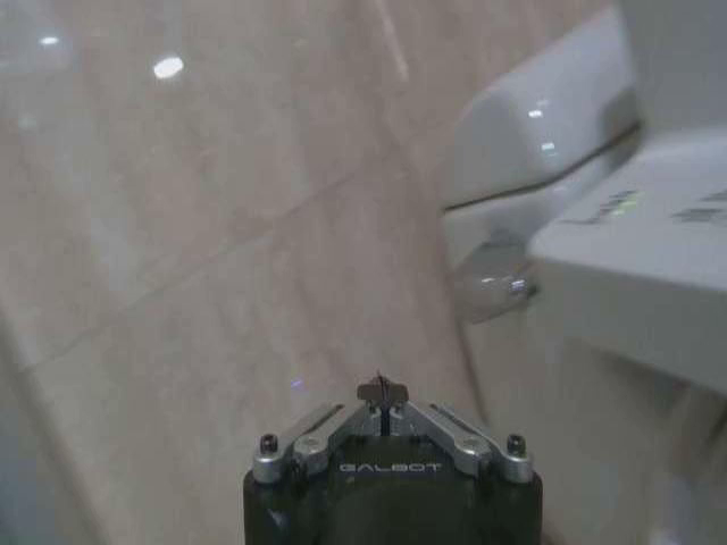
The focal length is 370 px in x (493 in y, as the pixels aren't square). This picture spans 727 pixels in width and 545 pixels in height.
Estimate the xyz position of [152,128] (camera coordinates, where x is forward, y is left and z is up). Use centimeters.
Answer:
(29.4, 17.2, 9.1)

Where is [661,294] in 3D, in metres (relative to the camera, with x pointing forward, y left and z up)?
(0.123, -0.100, -0.004)

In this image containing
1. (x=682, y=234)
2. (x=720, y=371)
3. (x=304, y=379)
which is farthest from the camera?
(x=304, y=379)

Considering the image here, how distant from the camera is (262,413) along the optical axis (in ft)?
0.97

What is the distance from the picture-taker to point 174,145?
0.978 feet

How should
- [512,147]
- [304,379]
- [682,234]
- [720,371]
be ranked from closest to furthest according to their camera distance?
[720,371], [682,234], [512,147], [304,379]

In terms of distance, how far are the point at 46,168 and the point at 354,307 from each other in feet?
0.81

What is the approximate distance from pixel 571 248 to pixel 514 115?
0.378ft

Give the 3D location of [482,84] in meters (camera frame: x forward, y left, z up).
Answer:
(0.375, -0.120, 0.151)

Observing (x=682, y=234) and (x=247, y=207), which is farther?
(x=247, y=207)

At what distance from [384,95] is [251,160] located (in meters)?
0.14

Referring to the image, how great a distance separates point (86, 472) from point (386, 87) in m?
0.34

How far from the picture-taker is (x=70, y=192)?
0.27m

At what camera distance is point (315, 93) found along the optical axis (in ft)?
1.10

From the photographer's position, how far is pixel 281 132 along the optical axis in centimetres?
32.4

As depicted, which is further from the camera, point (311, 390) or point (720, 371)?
point (311, 390)

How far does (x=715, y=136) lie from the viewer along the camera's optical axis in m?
0.17

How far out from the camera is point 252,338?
30.0 cm

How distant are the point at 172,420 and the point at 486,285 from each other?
0.24m

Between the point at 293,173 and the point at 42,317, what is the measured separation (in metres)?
0.20

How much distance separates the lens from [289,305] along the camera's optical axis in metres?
0.31

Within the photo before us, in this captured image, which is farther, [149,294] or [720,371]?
[149,294]

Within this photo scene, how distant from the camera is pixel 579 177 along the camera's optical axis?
9.24 inches
